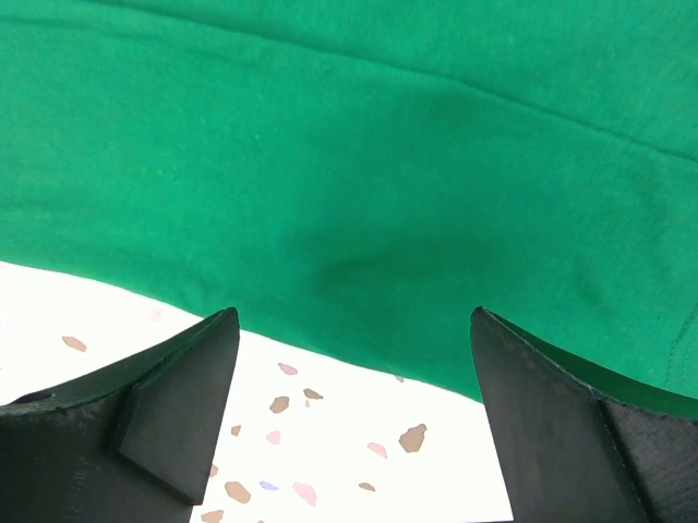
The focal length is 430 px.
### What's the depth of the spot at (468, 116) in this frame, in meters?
Close to 0.146 m.

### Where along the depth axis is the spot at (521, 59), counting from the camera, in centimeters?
About 13.7 cm.

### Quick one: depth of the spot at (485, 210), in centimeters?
Its depth is about 15.8 cm.

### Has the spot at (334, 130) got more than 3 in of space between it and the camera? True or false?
True

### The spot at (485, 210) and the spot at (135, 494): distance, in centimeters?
My estimate is 13.5 cm.

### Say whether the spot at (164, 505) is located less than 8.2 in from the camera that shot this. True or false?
True

